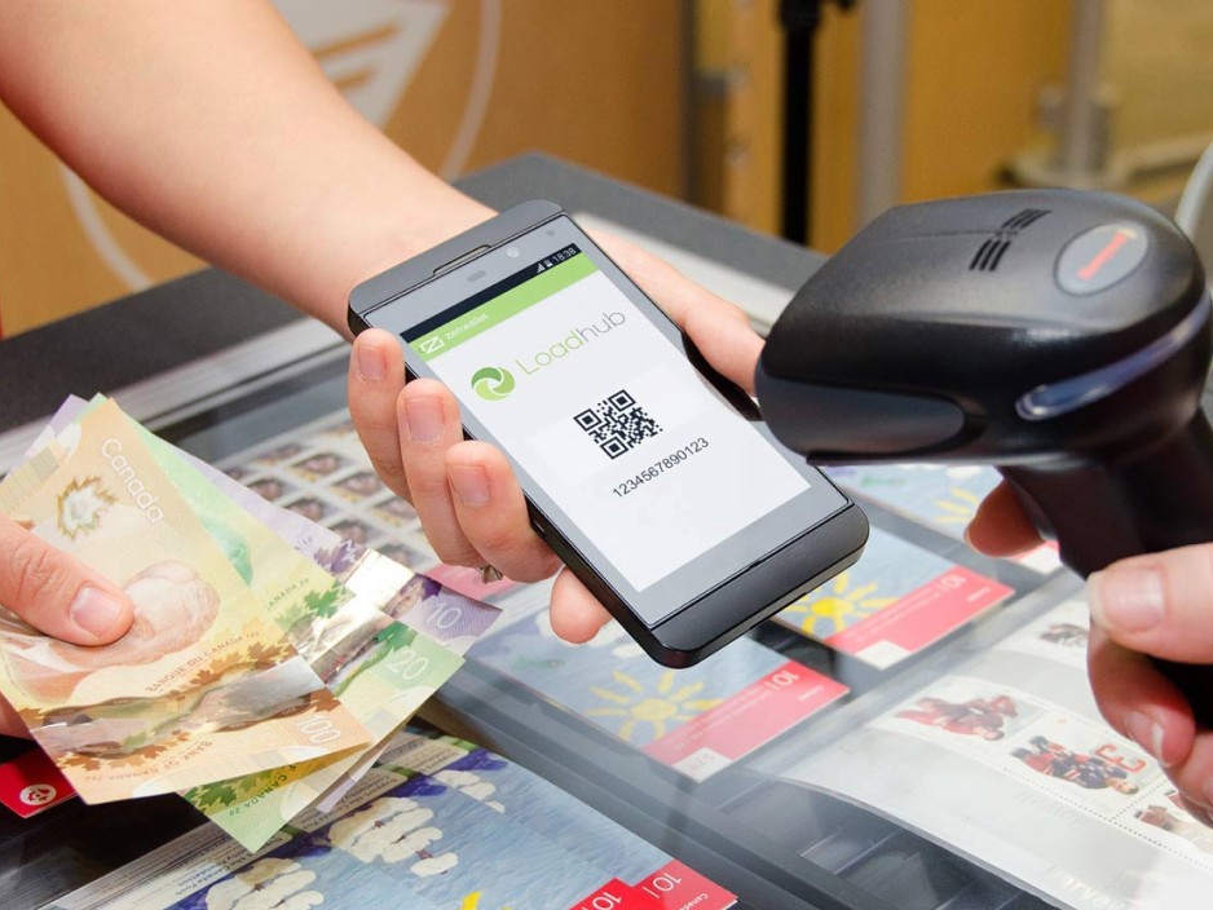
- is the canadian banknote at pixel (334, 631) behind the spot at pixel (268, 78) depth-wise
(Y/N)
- N.
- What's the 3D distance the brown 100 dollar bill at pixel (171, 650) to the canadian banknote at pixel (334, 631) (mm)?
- 44mm.
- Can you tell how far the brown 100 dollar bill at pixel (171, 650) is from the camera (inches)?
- 27.5in.
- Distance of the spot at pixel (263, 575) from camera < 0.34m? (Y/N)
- N.
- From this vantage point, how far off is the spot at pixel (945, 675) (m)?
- 0.724m.
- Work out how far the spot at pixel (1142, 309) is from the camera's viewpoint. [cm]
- 55.9cm.
